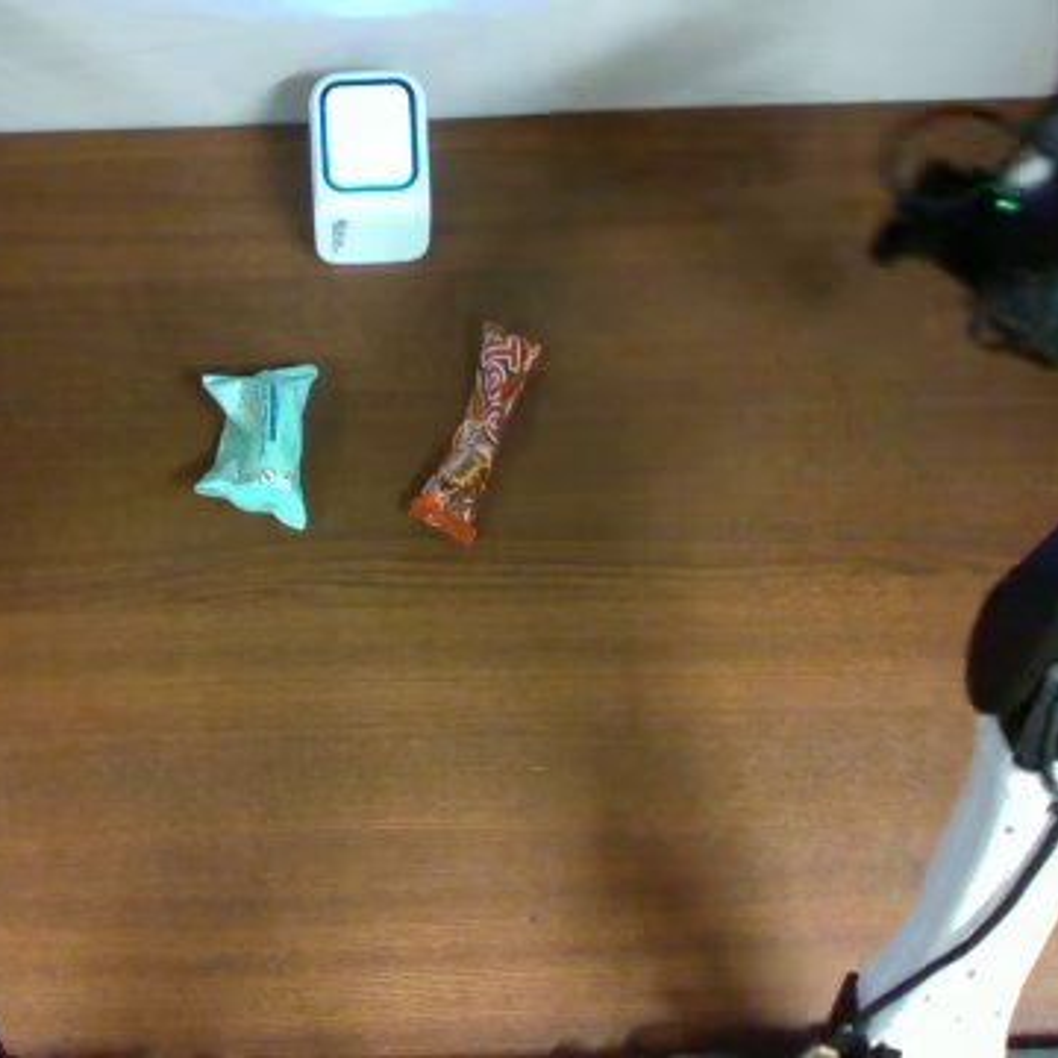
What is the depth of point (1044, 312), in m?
0.79
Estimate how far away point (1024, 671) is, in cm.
56.4
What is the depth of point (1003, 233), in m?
0.76
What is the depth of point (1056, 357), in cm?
81.0
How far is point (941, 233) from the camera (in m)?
0.80
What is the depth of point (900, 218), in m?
0.82
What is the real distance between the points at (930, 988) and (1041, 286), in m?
0.40
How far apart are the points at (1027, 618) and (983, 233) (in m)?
0.30
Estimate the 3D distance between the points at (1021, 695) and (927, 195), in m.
0.38
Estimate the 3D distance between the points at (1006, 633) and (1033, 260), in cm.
26.6
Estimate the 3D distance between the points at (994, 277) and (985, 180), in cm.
6.5
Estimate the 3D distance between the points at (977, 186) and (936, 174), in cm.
2.9
